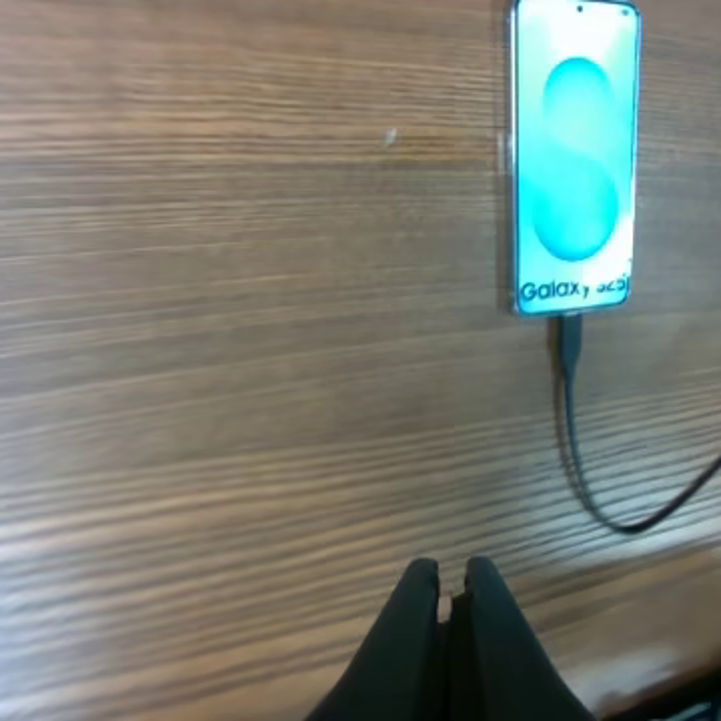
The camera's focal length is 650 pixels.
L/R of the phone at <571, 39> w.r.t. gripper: right
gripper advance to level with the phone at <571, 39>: 0.26 metres
